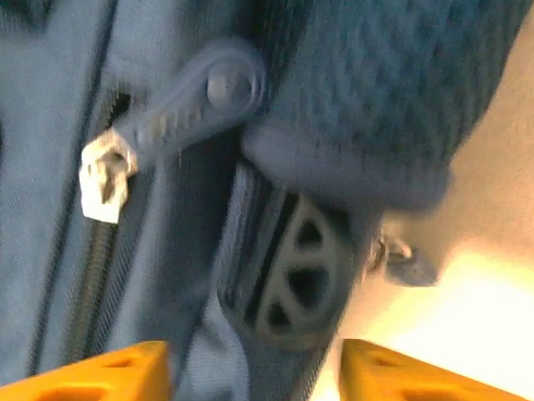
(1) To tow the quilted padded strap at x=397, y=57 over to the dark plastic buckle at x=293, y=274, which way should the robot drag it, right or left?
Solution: left
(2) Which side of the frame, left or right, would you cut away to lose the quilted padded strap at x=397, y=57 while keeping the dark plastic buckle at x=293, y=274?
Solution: right
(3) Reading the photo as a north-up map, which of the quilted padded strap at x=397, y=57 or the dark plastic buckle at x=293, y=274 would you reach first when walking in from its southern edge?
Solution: the dark plastic buckle
